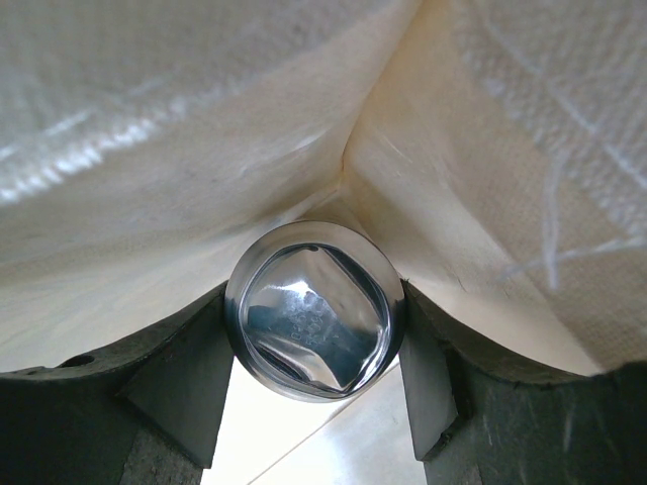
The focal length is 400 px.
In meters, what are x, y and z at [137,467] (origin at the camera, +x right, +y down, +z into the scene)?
(-0.037, 0.043, 0.075)

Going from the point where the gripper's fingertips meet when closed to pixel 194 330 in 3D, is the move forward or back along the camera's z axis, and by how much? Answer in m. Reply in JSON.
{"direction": "back", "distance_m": 0.049}

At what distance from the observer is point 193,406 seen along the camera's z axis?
0.099m

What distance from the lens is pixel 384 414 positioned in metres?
0.255

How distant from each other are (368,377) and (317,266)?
0.037 meters

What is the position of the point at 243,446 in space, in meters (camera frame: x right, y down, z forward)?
(-0.060, 0.140, 0.268)

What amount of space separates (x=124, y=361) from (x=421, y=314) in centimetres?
7.1

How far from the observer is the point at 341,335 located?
0.118m

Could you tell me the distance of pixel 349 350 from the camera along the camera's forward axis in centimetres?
11.8

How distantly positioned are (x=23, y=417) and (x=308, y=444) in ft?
0.806

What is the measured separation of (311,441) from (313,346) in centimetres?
18.1

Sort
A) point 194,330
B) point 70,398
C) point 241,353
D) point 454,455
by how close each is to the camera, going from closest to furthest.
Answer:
1. point 70,398
2. point 454,455
3. point 194,330
4. point 241,353

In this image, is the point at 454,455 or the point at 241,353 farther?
the point at 241,353

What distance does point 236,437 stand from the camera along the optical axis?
0.878ft

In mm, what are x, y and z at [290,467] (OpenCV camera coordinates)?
(-27, 151, 262)

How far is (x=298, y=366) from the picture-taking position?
0.391 feet

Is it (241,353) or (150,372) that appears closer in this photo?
(150,372)

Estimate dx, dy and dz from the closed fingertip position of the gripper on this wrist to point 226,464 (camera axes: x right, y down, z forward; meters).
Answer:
(-0.066, 0.134, 0.120)

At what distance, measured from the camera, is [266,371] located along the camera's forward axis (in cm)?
11.9

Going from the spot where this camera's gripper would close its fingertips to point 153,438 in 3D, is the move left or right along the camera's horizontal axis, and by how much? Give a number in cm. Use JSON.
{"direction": "left", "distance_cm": 3.0}

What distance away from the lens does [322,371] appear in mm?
119

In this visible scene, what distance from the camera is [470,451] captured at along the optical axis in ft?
0.222

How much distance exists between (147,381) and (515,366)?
2.69 inches

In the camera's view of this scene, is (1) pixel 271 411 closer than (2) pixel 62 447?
No

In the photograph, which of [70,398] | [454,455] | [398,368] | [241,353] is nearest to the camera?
[70,398]

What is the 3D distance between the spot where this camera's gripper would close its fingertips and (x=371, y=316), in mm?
37

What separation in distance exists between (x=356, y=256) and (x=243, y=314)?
0.038 m
